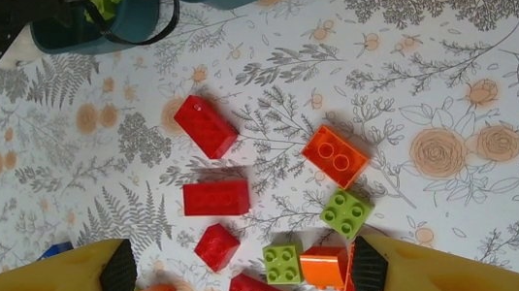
What lateral offset do the fingertips have to make up to be aligned with the small green brick @ x=345, y=212?
(1) 0.086 metres to the left
(2) 0.086 metres to the right
Answer: (2) 0.086 metres to the right
I need to know whether the red rectangular plastic brick @ x=213, y=135 is less than 0.4 metres from the hand's fingertips.
(1) No
(2) Yes
Answer: (2) Yes
How far does the arm still need to advance before the fingertips are even with the small green brick @ x=345, y=212?
(1) 0.288 metres
(2) 0.482 metres
(3) 0.102 metres
(4) 0.172 metres
Answer: (4) 0.172 metres
The orange lego @ x=328, y=151: nearer than 0.5 metres to the end effector's fingertips?
(1) Yes
(2) No
Answer: (1) Yes
